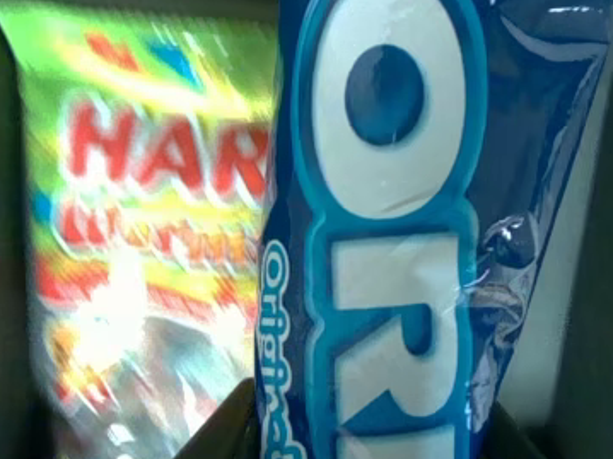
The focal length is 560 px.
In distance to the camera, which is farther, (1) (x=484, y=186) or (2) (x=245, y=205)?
(2) (x=245, y=205)

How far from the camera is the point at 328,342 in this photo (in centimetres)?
6.6

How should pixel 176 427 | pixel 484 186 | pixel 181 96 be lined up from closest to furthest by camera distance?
pixel 484 186, pixel 181 96, pixel 176 427

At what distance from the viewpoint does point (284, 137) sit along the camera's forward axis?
0.068 metres

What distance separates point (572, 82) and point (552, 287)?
157 mm

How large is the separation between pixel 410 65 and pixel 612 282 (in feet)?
0.493

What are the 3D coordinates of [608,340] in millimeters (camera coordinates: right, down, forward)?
(100, 37, 176)

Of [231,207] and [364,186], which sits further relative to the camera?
[231,207]

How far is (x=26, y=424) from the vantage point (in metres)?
0.180

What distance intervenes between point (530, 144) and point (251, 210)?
0.358ft

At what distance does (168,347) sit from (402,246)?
0.415 feet

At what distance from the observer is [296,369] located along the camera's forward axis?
69 millimetres

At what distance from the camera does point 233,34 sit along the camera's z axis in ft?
0.501

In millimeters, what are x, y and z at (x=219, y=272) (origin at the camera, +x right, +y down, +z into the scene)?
(-25, 12, 165)

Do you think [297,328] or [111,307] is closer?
[297,328]

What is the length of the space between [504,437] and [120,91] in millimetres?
134

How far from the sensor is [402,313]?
0.207 feet

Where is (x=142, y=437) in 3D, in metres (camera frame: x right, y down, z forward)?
(-0.051, 0.065, 0.180)

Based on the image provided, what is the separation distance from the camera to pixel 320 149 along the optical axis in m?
0.065

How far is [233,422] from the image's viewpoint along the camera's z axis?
7.9cm

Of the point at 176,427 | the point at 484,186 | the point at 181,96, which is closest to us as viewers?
the point at 484,186

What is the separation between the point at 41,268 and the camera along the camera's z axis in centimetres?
17.0
